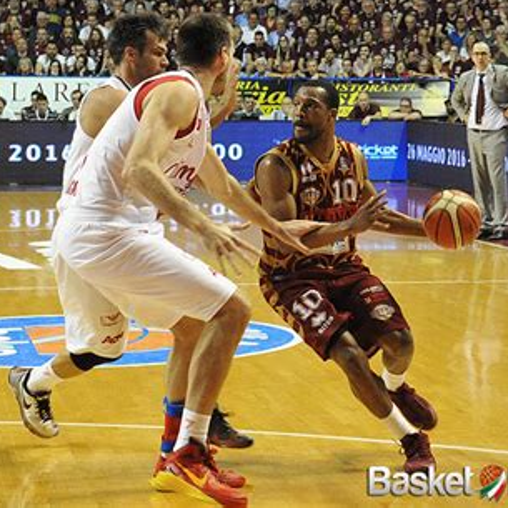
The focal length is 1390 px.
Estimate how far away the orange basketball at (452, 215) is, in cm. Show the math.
Edge pixels: (422, 219), (481, 219)
Actual span ≈ 25.8 cm
Apparent span = 481 - 422 = 59 px
Depth = focal length · actual span / apparent span = 1390 · 25.8 / 59 = 607.8 cm
